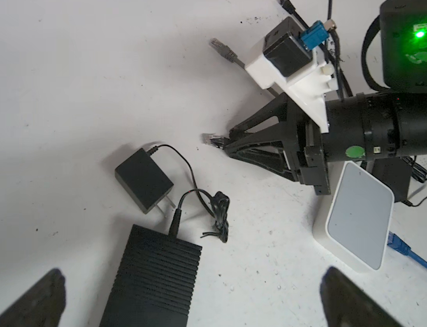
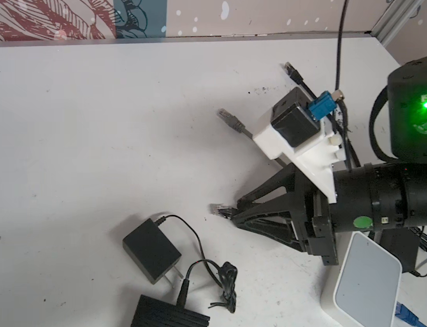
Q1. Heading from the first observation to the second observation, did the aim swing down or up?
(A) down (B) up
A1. B

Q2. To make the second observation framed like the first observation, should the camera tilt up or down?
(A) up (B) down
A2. B

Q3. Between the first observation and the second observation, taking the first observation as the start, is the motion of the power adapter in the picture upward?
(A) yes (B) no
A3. B

